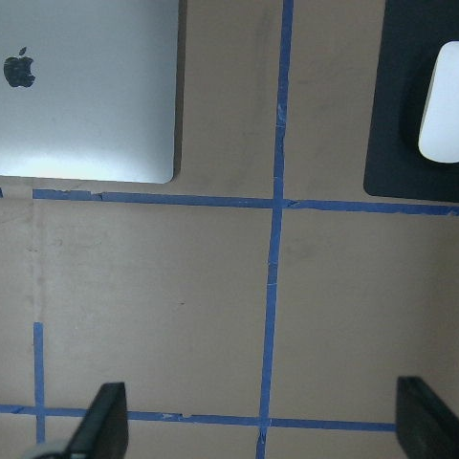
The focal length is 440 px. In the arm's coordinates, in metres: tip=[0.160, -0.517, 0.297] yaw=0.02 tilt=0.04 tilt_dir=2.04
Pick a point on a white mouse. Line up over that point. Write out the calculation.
White mouse: at (458, 100)
Going straight down, the gripper lands at: (243, 262)
Gap right in the image ~ 0.202 m
Gap up in the image ~ 0.152 m
Image right, in the arm's axes = (cos(yaw), sin(yaw)) = (cos(0.02), sin(0.02)) = (1.000, 0.020)
Image up, in the arm's axes = (-sin(yaw), cos(yaw)) = (-0.020, 1.000)
Move = gap right * image right + gap up * image up = 0.202 * (1.000, 0.020) + 0.152 * (-0.020, 1.000) = (0.199, 0.156) m
Target = tip + move = (0.160, -0.517) + (0.199, 0.156) = (0.359, -0.361) m
Length of the move = sqrt(0.199**2 + 0.156**2) = 0.253 m
Lined up before the move (within 0.02 m)? 0.253 >= 0.02, so no
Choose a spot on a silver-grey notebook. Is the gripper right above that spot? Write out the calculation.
Silver-grey notebook: at (37, 88)
Going straight down, the gripper lands at: (243, 262)
Gap right in the image ~ -0.196 m
Gap up in the image ~ 0.178 m
Image right, in the arm's axes = (cos(yaw), sin(yaw)) = (cos(0.02), sin(0.02)) = (1.000, 0.020)
Image up, in the arm's axes = (-sin(yaw), cos(yaw)) = (-0.020, 1.000)
Move = gap right * image right + gap up * image up = -0.196 * (1.000, 0.020) + 0.178 * (-0.020, 1.000) = (-0.200, 0.174) m
Target = tip + move = (0.160, -0.517) + (-0.200, 0.174) = (-0.040, -0.343) m
Length of the move = sqrt((-0.200)**2 + 0.174**2) = 0.265 m
Lined up (within 0.02 m)? 0.265 >= 0.02, so no
